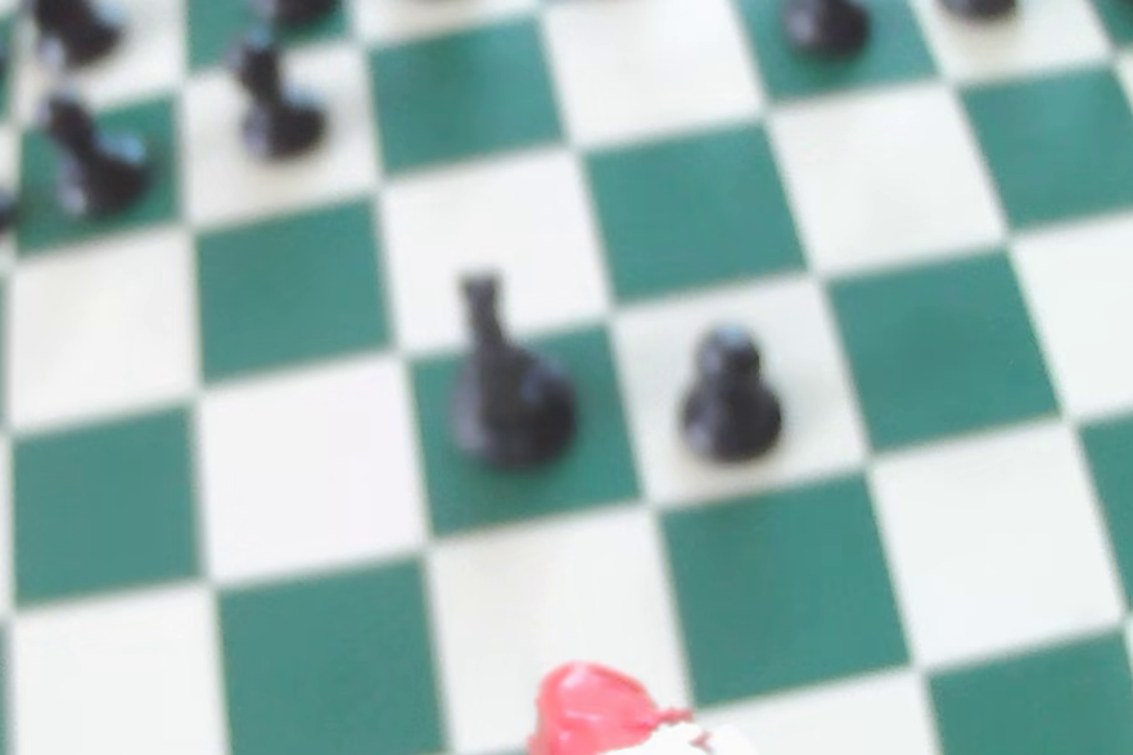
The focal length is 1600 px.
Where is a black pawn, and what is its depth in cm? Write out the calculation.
Position in the image: (730, 396)
Endpoints: (730, 326), (730, 464)
Size in the image = 464 − 326 = 138 px
Actual size ≈ 2.1 cm
Depth = focal length × actual size ÷ size in the image = 1600 × 2.1 ÷ 138 = 24.3 cm
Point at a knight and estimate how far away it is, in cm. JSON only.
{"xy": [506, 387], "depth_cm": 24.2}
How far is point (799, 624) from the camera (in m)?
0.229
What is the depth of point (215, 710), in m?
0.241
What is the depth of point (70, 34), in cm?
29.3
